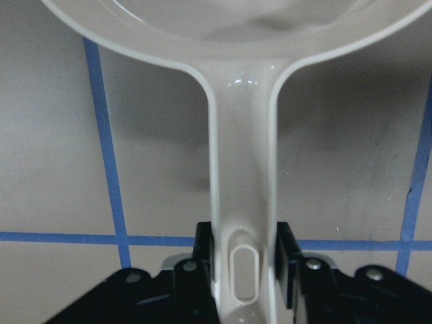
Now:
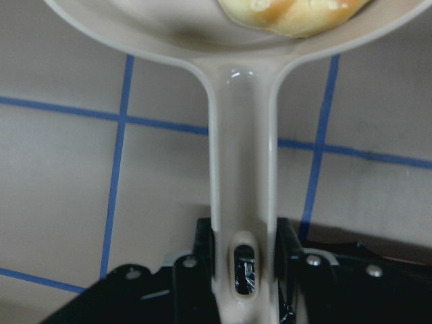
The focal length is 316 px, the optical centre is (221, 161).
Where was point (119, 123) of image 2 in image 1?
[119, 246]
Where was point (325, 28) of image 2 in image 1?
out of view
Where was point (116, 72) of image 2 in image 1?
[96, 183]
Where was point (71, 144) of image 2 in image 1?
[62, 277]
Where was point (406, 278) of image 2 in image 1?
on the gripper
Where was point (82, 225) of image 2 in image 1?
out of view
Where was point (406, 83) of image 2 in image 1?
out of view
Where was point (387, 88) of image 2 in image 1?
out of view
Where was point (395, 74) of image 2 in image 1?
out of view
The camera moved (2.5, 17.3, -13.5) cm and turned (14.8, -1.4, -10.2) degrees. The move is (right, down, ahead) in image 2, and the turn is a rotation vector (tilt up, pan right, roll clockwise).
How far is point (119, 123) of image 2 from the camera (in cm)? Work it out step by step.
In image 1: (119, 246)
Lens distortion: small
Without the rotation = (119, 246) rotated by (-14.8, 1.4, 10.2) degrees = (95, 319)
Disparity in y = 319 - 123 = 196 px
Pixels from centre = 319 - 161 = 158 px
Depth = (focal length × move down - pixels from centre × move ahead) / disparity = (316 × 17.3 - 158 × (-13.5)) / 196 = (5466.8 - (-2133)) / 196 = 7599.8 / 196 = 38.8 cm
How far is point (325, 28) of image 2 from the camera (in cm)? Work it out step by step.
In image 1: out of view, so can't triangulate
Depth ≈ 19.5 cm
